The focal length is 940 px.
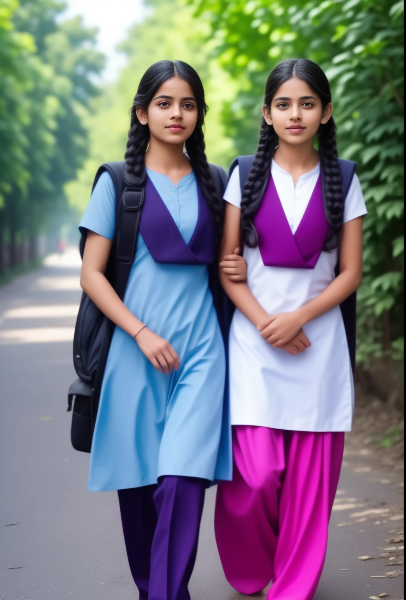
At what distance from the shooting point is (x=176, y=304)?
3.58 metres

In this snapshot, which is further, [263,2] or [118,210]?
[263,2]

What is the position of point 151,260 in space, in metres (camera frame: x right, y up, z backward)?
(-0.20, 0.15, -3.58)

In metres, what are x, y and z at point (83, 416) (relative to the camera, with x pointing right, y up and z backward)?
(-0.46, -0.45, -3.62)

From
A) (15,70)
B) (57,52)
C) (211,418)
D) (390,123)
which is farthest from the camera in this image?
(57,52)

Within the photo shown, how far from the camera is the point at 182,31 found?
23.3m

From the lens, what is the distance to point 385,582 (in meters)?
4.18

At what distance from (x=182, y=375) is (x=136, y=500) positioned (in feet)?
1.77

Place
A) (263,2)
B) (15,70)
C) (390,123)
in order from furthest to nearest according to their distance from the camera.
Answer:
(15,70), (263,2), (390,123)

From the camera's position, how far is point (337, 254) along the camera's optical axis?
12.4 ft

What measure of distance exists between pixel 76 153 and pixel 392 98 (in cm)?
3384

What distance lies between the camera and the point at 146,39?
42562 mm

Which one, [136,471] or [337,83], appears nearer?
[136,471]

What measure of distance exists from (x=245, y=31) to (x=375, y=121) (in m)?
3.36

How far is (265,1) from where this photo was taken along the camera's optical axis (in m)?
7.88

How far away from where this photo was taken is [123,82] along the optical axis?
48500mm

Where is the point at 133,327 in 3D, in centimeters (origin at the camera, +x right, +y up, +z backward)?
(-26, -10, -347)

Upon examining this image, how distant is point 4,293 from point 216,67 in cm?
1059

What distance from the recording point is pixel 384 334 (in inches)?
309

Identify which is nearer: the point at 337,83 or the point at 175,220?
the point at 175,220

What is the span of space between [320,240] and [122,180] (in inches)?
31.8

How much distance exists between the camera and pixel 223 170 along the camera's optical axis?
12.8ft

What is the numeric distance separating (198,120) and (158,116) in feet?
0.75
